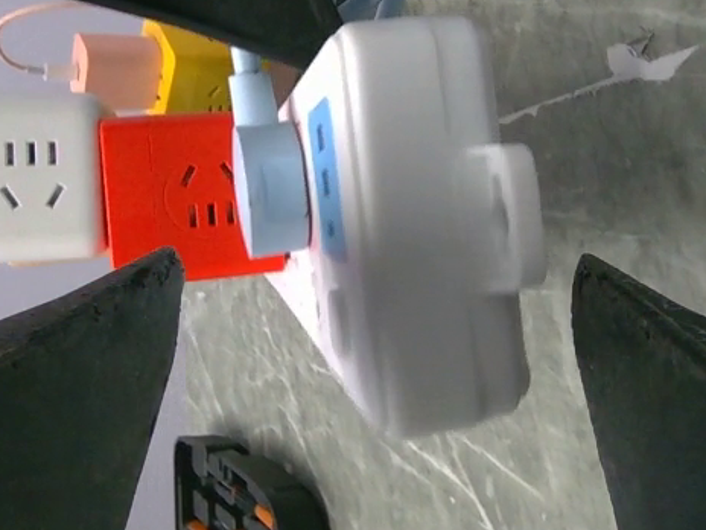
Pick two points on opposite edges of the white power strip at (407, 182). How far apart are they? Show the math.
Real span ≈ 7.3 cm
Edge pixels: (407, 19), (407, 436)
Span in the image = 436 − 19 = 417 px
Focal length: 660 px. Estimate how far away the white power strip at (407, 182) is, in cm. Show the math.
Depth = focal length × real span / span in the image = 660 × 7.3 / 417 = 11.6 cm
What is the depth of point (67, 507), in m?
0.098
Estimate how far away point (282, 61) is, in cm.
17.1
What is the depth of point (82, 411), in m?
0.102
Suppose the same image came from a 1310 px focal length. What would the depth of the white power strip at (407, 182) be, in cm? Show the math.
Depth = focal length × real span / span in the image = 1310 × 7.3 / 417 = 22.9 cm
